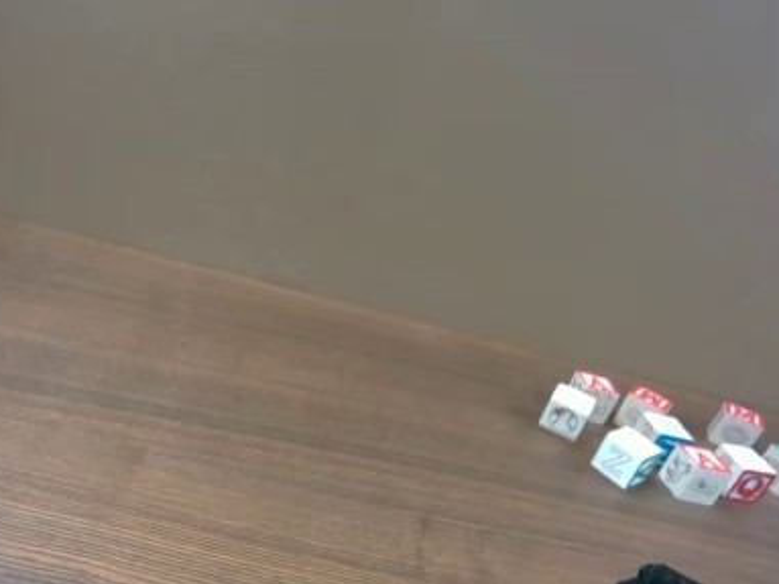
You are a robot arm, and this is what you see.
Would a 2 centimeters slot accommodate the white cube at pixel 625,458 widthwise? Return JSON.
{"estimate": false}
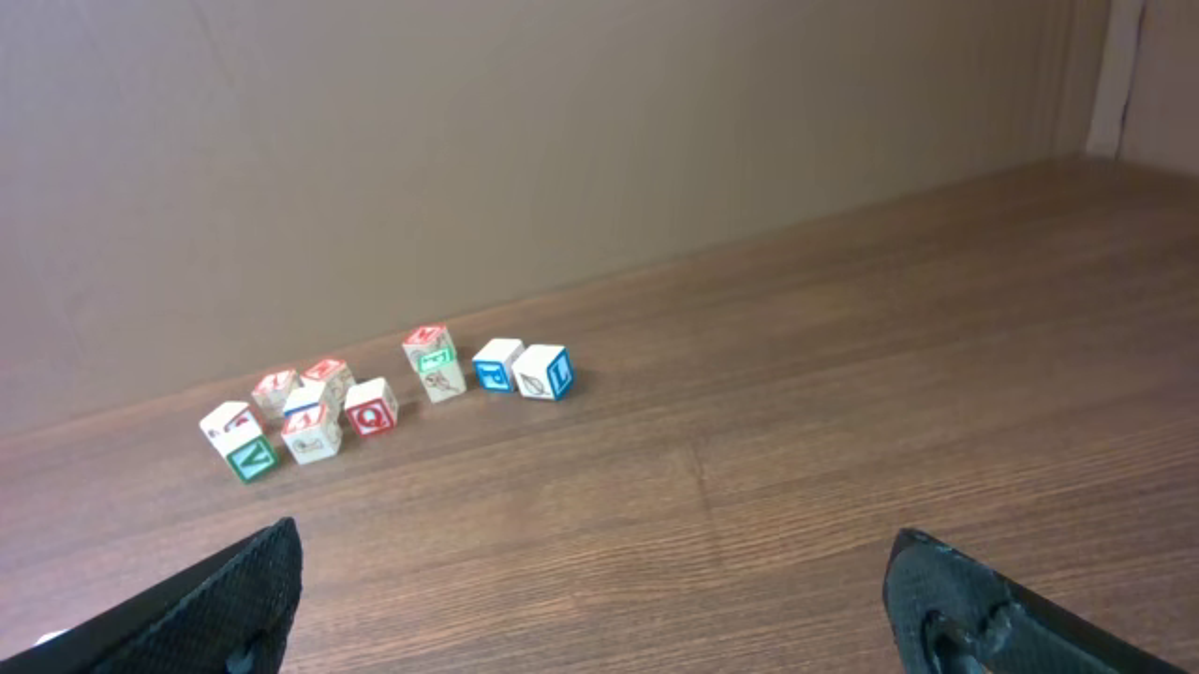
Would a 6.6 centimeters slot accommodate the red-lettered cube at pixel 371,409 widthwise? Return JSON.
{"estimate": true}
